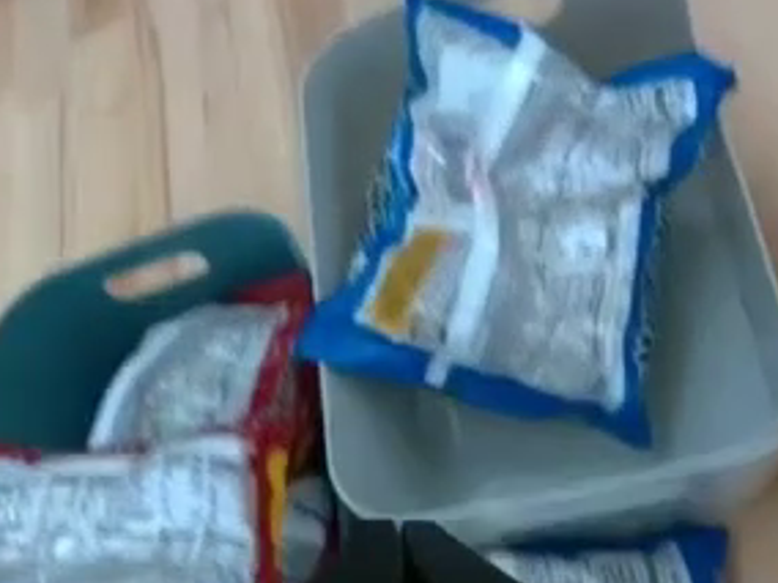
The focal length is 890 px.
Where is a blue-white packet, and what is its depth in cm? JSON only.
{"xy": [488, 307], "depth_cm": 26.9}
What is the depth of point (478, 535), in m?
0.285
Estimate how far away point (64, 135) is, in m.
0.522
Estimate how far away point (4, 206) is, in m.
0.526
